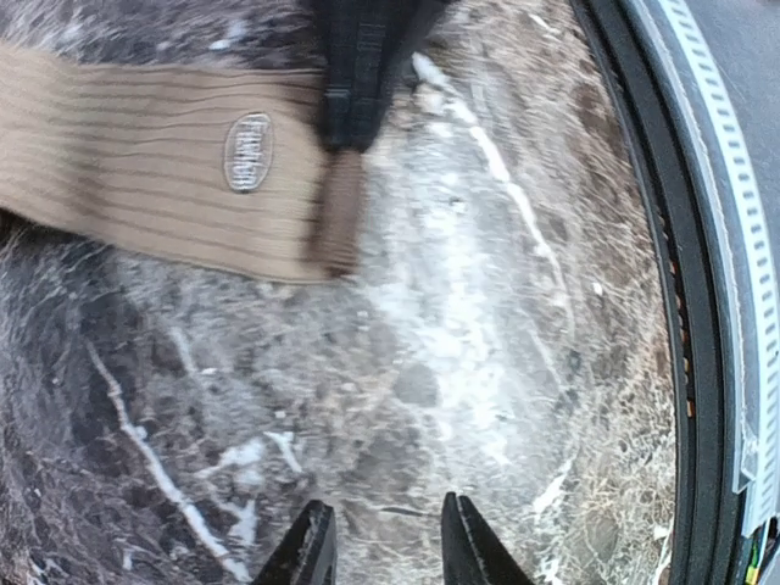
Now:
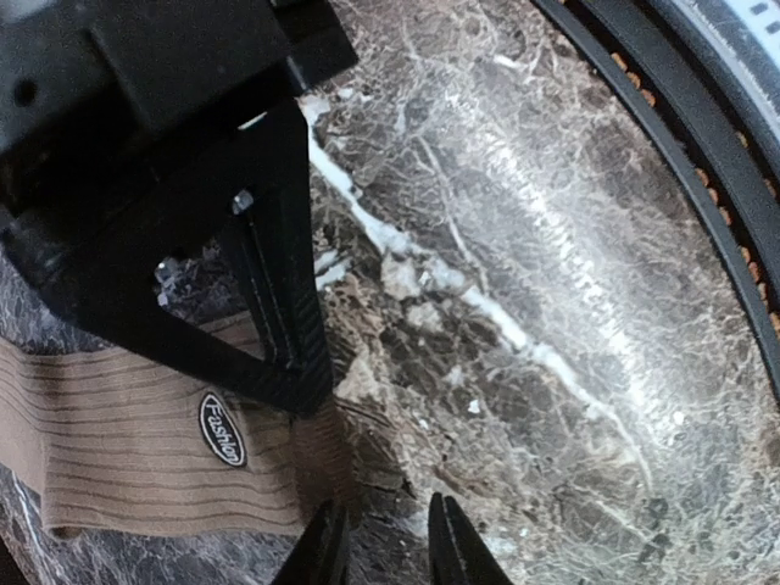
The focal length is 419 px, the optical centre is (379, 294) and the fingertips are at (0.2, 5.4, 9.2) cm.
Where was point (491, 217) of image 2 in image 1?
[503, 94]
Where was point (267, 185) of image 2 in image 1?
out of view
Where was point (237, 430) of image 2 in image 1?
[271, 151]
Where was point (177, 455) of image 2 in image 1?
[180, 161]
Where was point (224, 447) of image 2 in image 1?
[239, 166]
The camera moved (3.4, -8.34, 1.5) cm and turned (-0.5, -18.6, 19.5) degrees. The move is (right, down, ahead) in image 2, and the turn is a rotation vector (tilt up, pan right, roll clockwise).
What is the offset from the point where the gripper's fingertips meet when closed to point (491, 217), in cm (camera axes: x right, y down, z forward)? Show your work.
In image 1: (503, 94)
Lens distortion: too large to triangulate
Depth by eye ≈ 12.3 cm
Right of the camera = (x - centre x) · depth / focal length = (491 - 379) · 12.3 / 419 = 3.3 cm
Down from the camera = (y - centre y) · depth / focal length = (217 - 294) · 12.3 / 419 = -2.3 cm
From the fingertips = (right, down, depth) - fingertips = (3.3, -2.3, 12.3) - (0.2, 5.4, 9.2) = (3.1, -7.7, 3.1) cm
If I closed now, would that point be between the fingertips? no
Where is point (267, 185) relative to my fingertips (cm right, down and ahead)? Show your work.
In image 1: out of view, so can't triangulate
Depth by eye ≈ 8.3 cm
Right of the camera ≈ -2.3 cm
Down from the camera ≈ -2.3 cm
From the fingertips = (right, down, depth) - fingertips = (-2.3, -2.3, 8.3) - (0.2, 5.4, 9.2) = (-2.5, -7.7, -0.9) cm
If I closed now, would that point be between the fingertips? no
